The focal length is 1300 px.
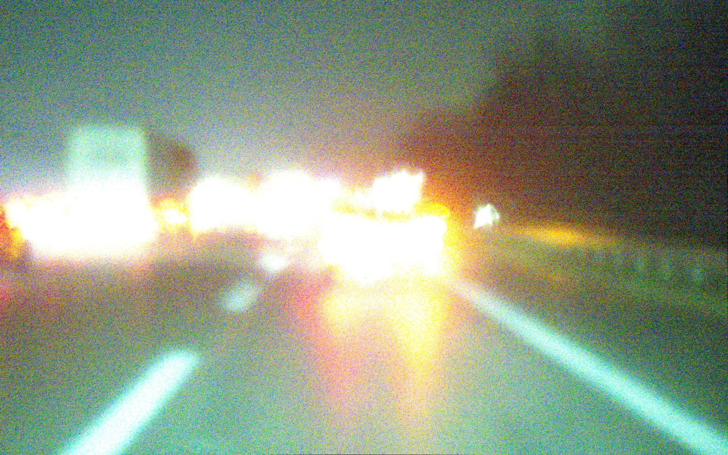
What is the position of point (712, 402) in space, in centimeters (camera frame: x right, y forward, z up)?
(270, 999, -137)

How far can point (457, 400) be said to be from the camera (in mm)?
9982

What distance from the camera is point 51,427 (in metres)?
8.77

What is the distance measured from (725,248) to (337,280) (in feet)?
45.1

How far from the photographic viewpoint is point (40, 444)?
27.1ft

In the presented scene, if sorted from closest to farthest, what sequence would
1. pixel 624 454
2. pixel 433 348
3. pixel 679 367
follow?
1. pixel 624 454
2. pixel 679 367
3. pixel 433 348

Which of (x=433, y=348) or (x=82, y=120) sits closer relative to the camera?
(x=433, y=348)

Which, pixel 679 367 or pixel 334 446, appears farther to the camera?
pixel 679 367

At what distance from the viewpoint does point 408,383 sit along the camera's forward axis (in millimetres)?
10964

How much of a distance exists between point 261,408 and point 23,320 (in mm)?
7991

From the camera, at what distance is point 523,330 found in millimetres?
16012

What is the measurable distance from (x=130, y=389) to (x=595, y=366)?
4.40 m

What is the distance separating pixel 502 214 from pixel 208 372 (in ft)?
129

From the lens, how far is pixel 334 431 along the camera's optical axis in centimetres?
883

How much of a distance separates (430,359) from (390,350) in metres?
1.19

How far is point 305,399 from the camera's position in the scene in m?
10.0

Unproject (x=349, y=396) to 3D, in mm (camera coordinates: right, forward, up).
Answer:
(-96, 10346, -1372)

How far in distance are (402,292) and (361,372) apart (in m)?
9.47

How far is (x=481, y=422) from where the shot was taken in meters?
9.11

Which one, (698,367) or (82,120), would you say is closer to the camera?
(698,367)

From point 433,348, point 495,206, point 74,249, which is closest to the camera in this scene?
point 433,348

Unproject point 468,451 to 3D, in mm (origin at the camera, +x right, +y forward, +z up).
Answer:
(662, 8080, -1414)

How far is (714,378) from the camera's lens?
37.2 ft
